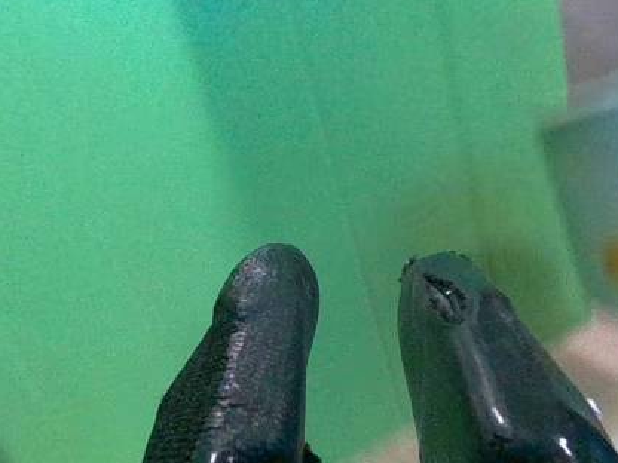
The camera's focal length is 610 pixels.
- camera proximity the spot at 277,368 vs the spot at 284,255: The spot at 277,368
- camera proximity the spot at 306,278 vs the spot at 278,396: The spot at 278,396
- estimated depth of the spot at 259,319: 7 centimetres
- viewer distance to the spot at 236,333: 7 centimetres
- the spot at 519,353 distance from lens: 7 centimetres
